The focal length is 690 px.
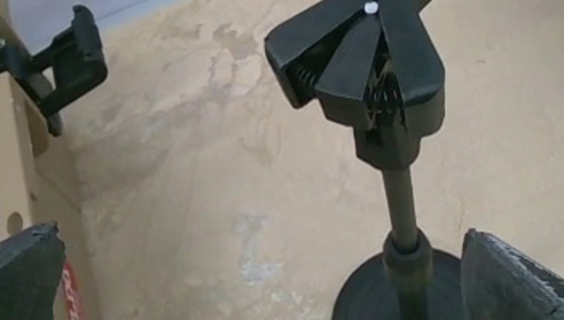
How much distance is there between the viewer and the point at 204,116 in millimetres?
572

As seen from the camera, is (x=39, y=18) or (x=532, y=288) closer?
(x=532, y=288)

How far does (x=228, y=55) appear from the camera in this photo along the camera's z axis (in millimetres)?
599

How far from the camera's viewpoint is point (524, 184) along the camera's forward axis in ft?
1.598

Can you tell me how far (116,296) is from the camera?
50.9 cm

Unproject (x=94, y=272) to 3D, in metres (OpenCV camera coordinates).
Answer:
(-0.140, 0.083, 0.523)

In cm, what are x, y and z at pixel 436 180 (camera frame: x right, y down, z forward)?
(11.3, 1.5, 50.3)

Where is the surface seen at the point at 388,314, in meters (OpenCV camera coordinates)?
(0.068, 0.099, 0.447)

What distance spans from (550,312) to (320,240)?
40.2cm

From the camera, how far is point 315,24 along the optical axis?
0.620ft

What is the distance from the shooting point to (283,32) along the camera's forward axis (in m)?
0.191

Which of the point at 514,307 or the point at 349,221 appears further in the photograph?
the point at 349,221

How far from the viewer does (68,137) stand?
59.0 cm

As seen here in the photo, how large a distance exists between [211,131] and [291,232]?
0.376 ft

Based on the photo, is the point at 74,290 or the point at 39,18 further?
the point at 39,18

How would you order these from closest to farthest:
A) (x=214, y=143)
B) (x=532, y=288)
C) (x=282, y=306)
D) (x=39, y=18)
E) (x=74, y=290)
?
(x=532, y=288), (x=74, y=290), (x=282, y=306), (x=214, y=143), (x=39, y=18)

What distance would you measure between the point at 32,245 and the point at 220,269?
1.242ft

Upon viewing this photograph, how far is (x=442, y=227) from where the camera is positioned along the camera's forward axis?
48.4 cm

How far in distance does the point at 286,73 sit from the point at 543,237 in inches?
13.20

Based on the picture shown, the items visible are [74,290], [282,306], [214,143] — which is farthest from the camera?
[214,143]

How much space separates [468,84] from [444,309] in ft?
0.611

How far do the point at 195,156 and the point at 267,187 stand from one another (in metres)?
0.068

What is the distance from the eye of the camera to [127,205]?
0.545m
